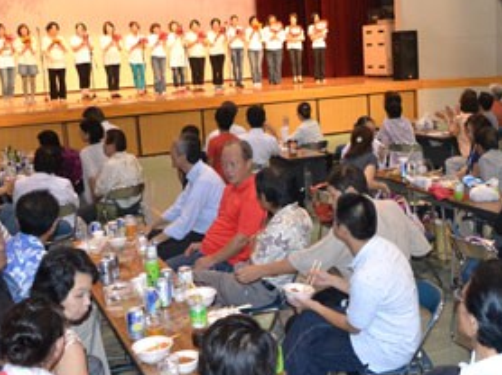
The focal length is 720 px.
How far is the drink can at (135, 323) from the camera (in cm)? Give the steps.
Endpoints: (134, 306), (137, 340)
True size ≈ 14.0 cm
Size in the image = sqrt((137 - 134)^2 + (340 - 306)^2) = 34 px
Depth = focal length * true size / size in the image = 720 * 14.0 / 34 = 296.5 cm
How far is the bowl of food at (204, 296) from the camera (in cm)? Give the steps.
Endpoints: (185, 296), (215, 296)
True size ≈ 13.7 cm
Size in the image = 215 - 185 = 30 px
Depth = focal length * true size / size in the image = 720 * 13.7 / 30 = 328.8 cm
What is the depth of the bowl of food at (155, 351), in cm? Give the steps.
Endpoints: (131, 349), (172, 349)
True size ≈ 15.6 cm
Size in the image = 172 - 131 = 41 px
Depth = focal length * true size / size in the image = 720 * 15.6 / 41 = 274.0 cm
